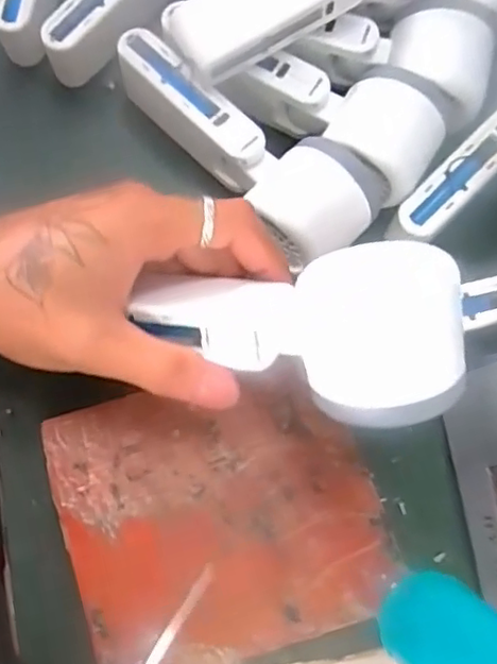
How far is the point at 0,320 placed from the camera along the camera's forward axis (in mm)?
260

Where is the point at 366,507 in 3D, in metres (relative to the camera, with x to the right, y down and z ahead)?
(0.055, 0.083, 0.313)

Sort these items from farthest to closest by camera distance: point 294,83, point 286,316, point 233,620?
1. point 294,83
2. point 233,620
3. point 286,316

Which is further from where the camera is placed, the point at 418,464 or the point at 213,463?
the point at 418,464

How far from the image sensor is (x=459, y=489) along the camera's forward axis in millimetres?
357

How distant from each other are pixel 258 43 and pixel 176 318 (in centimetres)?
16.4

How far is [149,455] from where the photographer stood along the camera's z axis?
0.307m

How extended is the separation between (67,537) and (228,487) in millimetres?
78

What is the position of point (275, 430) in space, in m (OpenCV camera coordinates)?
(0.012, 0.048, 0.316)

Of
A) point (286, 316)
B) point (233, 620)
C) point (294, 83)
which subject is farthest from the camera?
point (294, 83)

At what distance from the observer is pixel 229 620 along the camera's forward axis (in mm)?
292

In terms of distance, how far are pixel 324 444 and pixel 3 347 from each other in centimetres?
15.5

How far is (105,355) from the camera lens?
26.2 centimetres

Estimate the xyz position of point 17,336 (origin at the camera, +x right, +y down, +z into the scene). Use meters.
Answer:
(-0.095, 0.002, 0.263)

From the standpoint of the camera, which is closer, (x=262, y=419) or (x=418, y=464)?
(x=262, y=419)

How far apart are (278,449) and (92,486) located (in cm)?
8.9

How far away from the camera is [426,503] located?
1.167 feet

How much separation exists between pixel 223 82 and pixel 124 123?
0.275ft

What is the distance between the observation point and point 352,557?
0.305m

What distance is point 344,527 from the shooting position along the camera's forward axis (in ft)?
1.013

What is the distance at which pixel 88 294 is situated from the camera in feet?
0.838

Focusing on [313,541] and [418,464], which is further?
[418,464]

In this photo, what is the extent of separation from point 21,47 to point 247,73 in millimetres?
131
